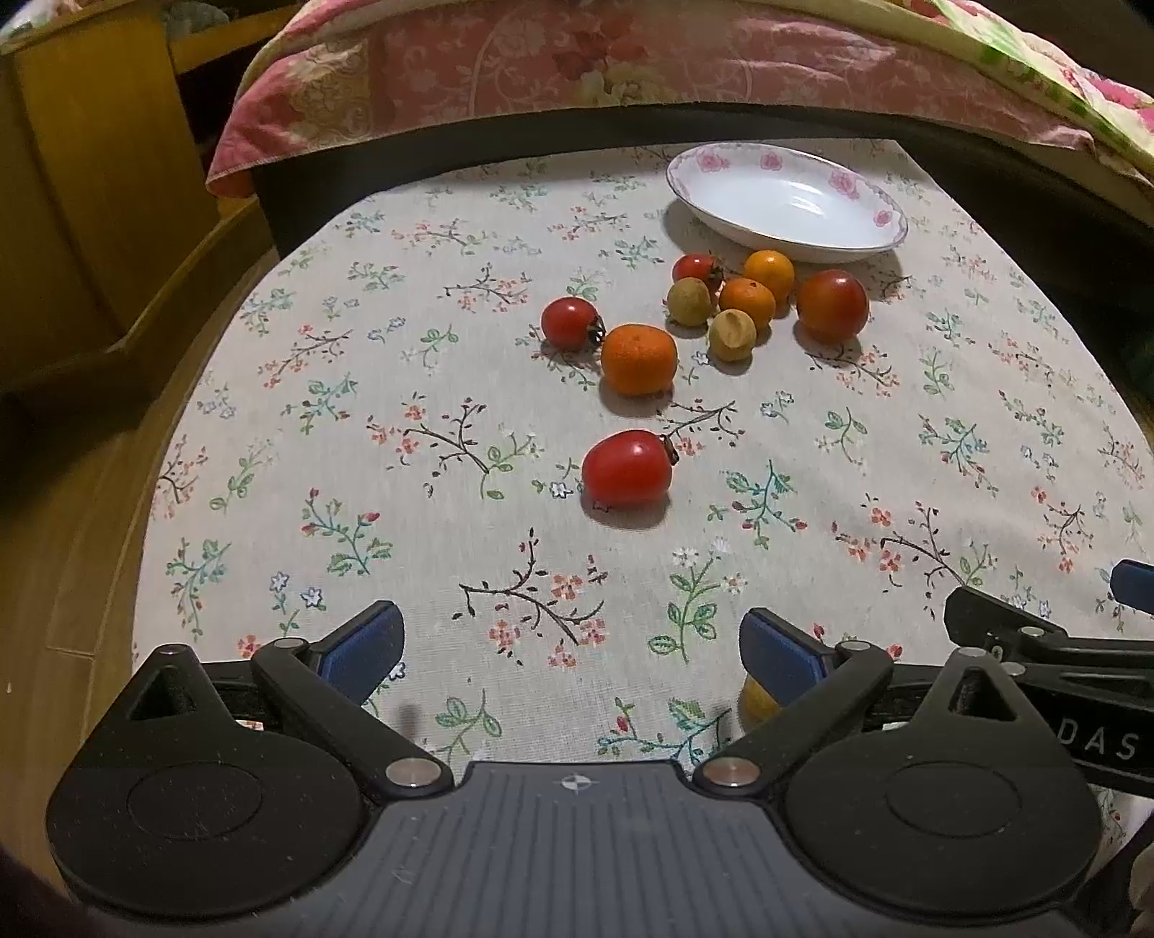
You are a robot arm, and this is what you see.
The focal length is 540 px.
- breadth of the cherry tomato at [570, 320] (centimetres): 3
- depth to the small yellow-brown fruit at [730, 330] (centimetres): 26
